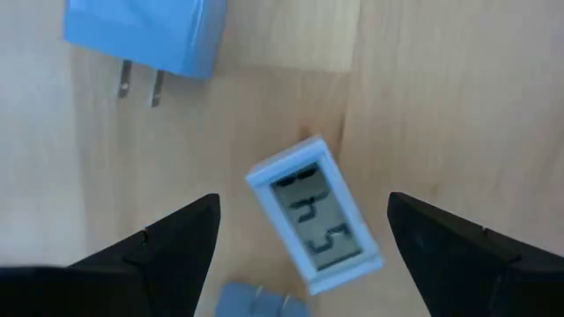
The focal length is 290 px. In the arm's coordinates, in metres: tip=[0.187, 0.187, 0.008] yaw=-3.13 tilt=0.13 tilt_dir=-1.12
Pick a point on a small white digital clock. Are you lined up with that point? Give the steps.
Small white digital clock: pixel (296, 181)
Spot straight below the gripper: (307, 196)
Error right in the picture ≈ -0.005 m
Error up in the picture ≈ 0.006 m
Picture right, in the arm's axes = (cos(yaw), sin(yaw)) = (cos(-3.13), sin(-3.13)) = (-1.000, -0.012)
Picture up, in the arm's axes = (-sin(yaw), cos(yaw)) = (0.012, -1.000)
Move = error right × picture right + error up × picture up = -0.005 × (-1.000, -0.012) + 0.006 × (0.012, -1.000) = (0.005, -0.006) m
Target = tip + move = (0.187, 0.187) + (0.005, -0.006) = (0.192, 0.181) m
Length of the move = √(0.005² + (-0.006)²) = 0.008 m
Lined up (within 0.02 m)? 0.008 < 0.02, so yes
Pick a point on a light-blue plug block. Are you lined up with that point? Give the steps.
Light-blue plug block: pixel (161, 33)
Spot straight below the gripper: (307, 196)
Error right in the picture ≈ -0.048 m
Error up in the picture ≈ 0.060 m
Picture right, in the arm's axes = (cos(yaw), sin(yaw)) = (cos(-3.13), sin(-3.13)) = (-1.000, -0.012)
Picture up, in the arm's axes = (-sin(yaw), cos(yaw)) = (0.012, -1.000)
Move = error right × picture right + error up × picture up = -0.048 × (-1.000, -0.012) + 0.060 × (0.012, -1.000) = (0.049, -0.059) m
Target = tip + move = (0.187, 0.187) + (0.049, -0.059) = (0.236, 0.128) m
Length of the move = √(0.049² + (-0.059)²) = 0.077 m
Lined up (within 0.02 m)? 0.077 ≥ 0.02, so no
